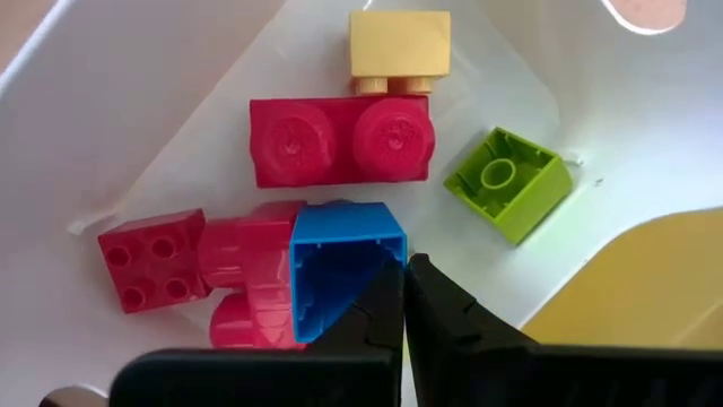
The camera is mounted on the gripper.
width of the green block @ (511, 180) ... 4 cm.
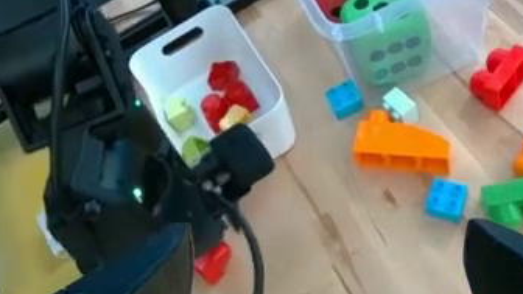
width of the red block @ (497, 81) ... 4 cm.
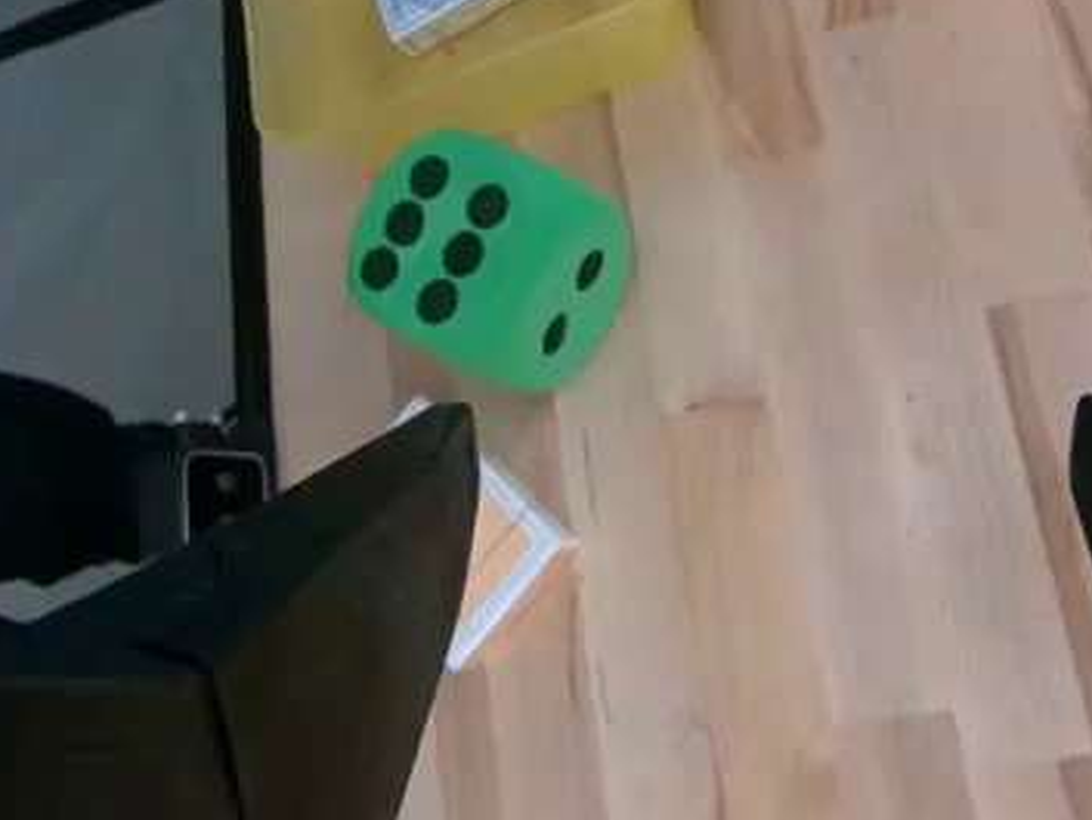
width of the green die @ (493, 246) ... 10 cm.
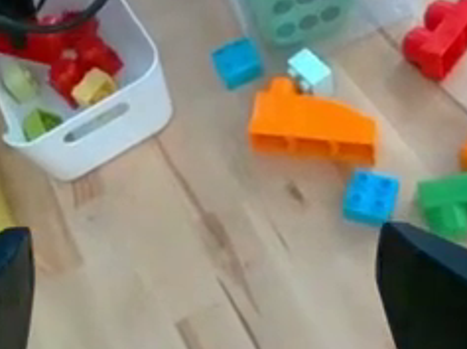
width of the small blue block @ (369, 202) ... 3 cm.
